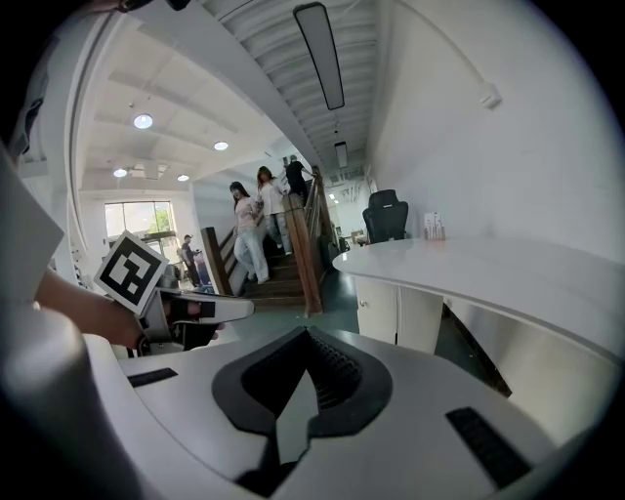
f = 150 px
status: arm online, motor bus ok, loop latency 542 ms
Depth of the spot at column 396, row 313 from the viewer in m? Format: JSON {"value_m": 0.45}
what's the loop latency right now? 542 ms
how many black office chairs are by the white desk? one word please one
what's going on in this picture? a fisheye view of a bright white office with people on a wooden staircase, a curved white desk on the right and a gripper with a square black and white marker in the foreground.
